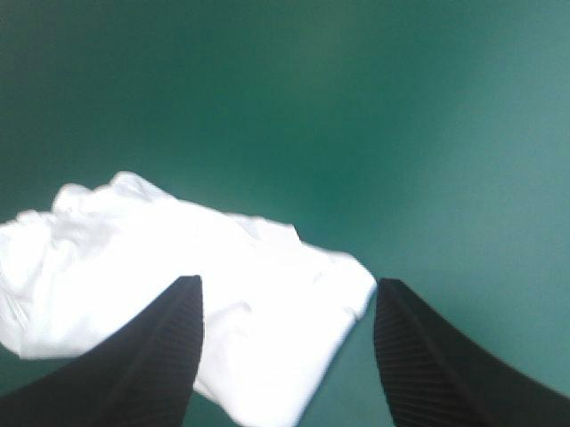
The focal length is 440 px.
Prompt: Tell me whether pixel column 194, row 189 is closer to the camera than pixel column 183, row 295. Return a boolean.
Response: false

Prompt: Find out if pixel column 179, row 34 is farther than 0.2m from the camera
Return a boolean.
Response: true

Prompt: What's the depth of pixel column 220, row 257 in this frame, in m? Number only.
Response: 0.339

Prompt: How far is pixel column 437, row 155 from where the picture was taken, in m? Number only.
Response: 0.319

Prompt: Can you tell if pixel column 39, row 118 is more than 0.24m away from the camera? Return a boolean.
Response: true

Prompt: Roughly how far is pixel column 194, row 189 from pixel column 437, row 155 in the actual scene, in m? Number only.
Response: 0.201

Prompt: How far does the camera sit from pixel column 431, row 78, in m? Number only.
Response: 0.336

